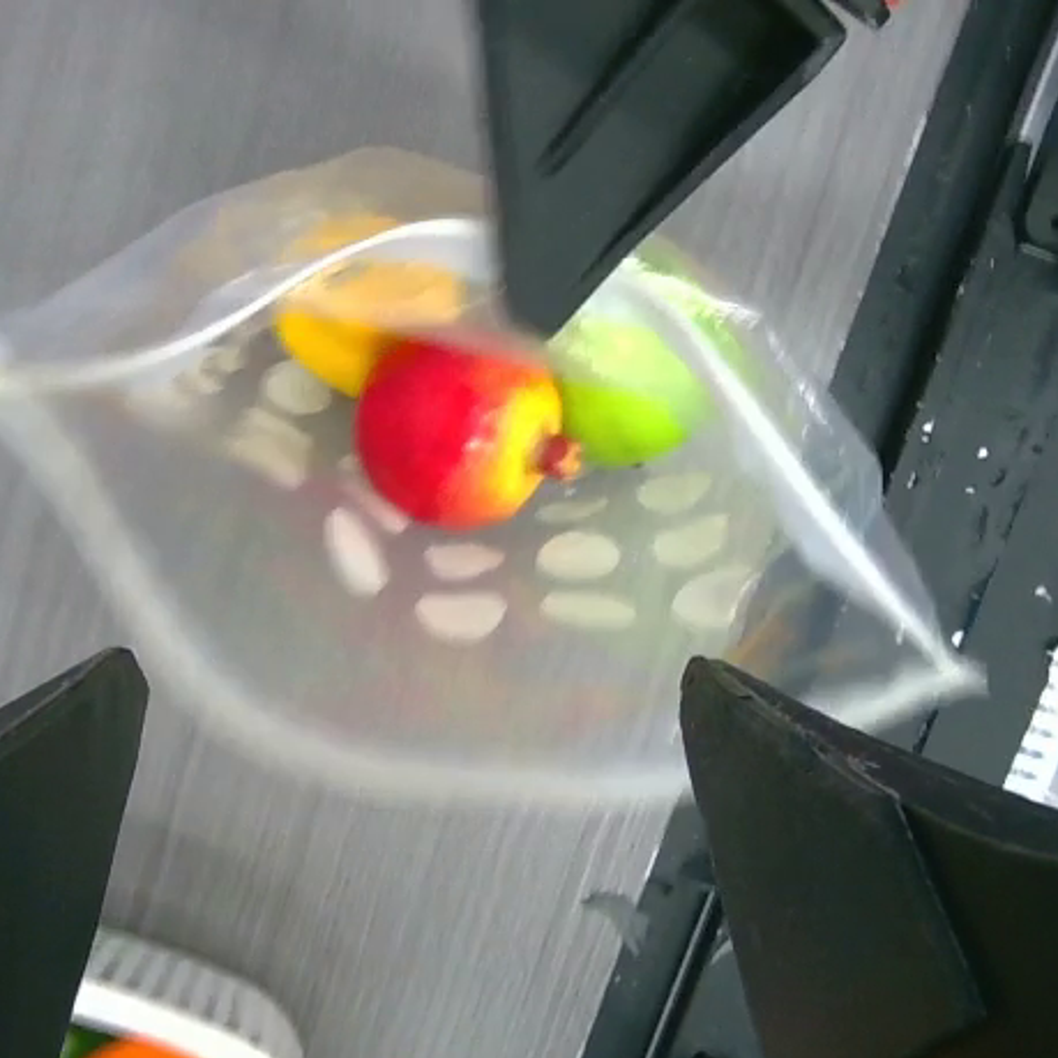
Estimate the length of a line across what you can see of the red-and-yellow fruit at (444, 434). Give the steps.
Physical span: about 8.1 cm
Edge pixels: (356, 418), (578, 459)
Span in pixels = sqrt((578 - 356)^2 + (459 - 418)^2) = 226 px
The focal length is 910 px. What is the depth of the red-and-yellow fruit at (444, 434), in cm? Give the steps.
Depth = focal length * physical span / span in pixels = 910 * 8.1 / 226 = 32.6 cm
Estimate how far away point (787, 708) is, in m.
0.116
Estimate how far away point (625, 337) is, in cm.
21.1
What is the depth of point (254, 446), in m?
0.407
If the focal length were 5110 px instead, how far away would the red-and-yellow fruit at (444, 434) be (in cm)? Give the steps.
Depth = focal length * physical span / span in pixels = 5110 * 8.1 / 226 = 183.1 cm
